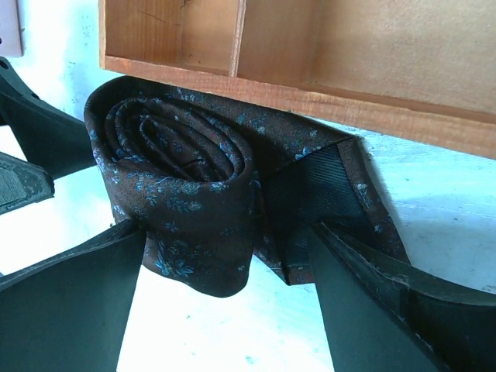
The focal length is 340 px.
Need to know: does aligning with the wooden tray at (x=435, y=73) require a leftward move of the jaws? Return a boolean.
false
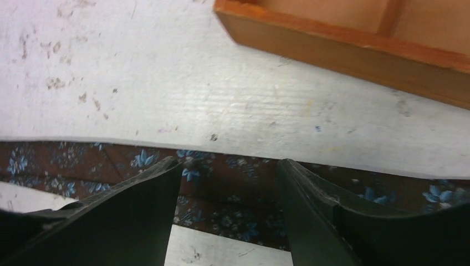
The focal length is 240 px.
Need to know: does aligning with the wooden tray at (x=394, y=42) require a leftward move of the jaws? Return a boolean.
false
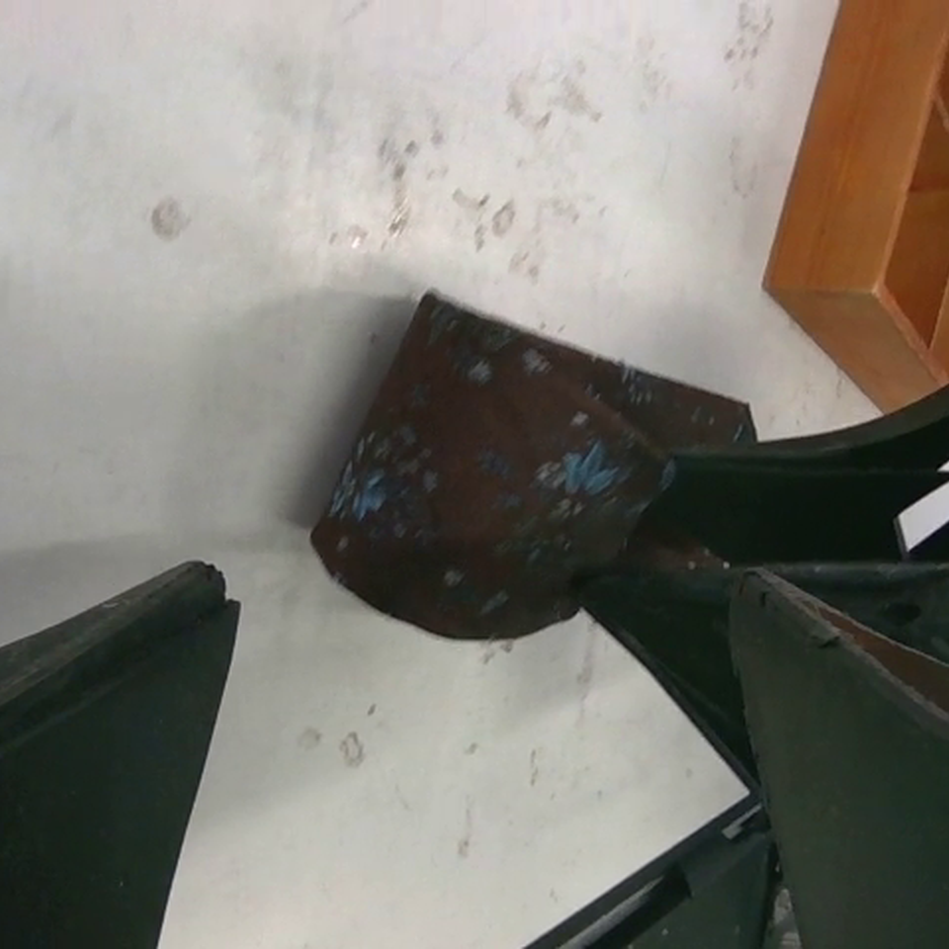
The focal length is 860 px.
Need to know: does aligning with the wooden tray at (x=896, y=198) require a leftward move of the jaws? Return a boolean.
false
